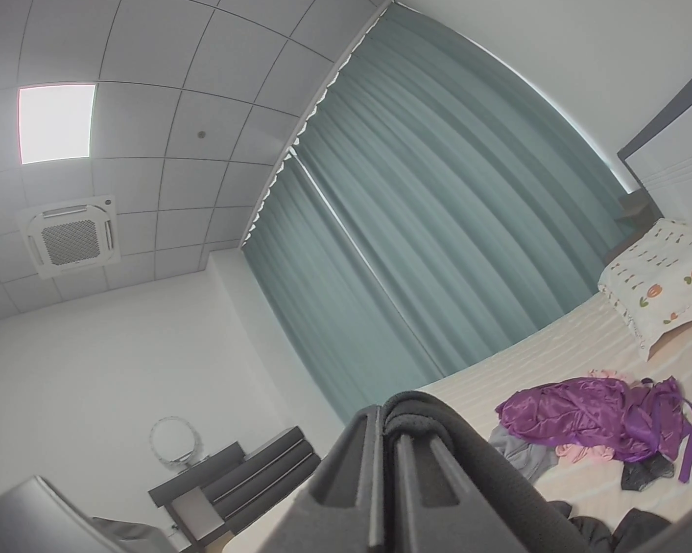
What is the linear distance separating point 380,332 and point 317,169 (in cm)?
158.9

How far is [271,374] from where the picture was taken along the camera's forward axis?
2.756 meters

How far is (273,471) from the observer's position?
6.933ft

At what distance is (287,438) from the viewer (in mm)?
2418

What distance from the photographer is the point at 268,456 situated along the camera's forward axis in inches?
86.92

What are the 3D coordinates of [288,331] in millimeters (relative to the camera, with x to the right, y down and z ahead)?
(-715, 670, 3072)

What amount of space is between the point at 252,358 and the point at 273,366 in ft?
0.906

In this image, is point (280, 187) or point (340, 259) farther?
point (280, 187)

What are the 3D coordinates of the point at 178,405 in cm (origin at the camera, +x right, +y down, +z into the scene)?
(-182.3, 135.3, 230.6)

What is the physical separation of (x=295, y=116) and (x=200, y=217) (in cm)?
147.0

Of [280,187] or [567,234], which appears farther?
[280,187]

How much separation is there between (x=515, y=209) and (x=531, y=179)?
203 mm

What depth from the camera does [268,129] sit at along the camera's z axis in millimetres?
2158

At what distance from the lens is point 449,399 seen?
3.572 ft

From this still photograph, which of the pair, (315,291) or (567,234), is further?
(315,291)

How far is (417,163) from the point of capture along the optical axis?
1.621 metres

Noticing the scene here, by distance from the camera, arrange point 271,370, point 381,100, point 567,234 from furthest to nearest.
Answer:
point 271,370 → point 381,100 → point 567,234

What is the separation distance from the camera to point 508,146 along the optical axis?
121.5cm

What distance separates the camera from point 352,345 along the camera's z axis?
2378 mm

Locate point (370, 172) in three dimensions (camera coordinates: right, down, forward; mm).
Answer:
(178, -812, 1892)

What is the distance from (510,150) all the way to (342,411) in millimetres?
2943

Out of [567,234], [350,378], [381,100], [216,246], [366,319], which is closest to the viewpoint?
[567,234]

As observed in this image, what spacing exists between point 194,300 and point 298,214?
1838 millimetres
